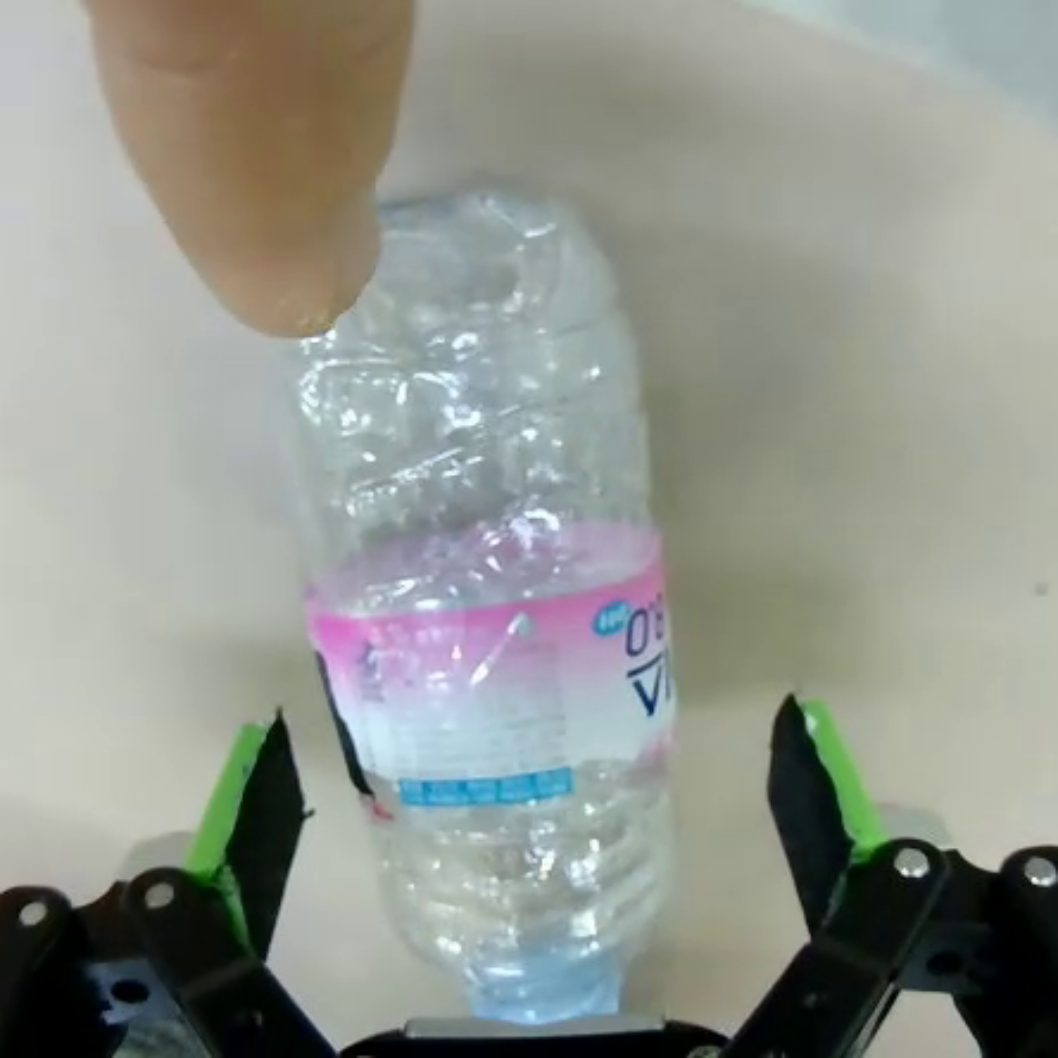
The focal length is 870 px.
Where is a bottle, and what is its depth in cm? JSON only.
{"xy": [483, 628], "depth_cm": 11.6}
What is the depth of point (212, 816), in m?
0.113
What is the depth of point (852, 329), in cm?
15.3
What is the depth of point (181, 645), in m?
0.171
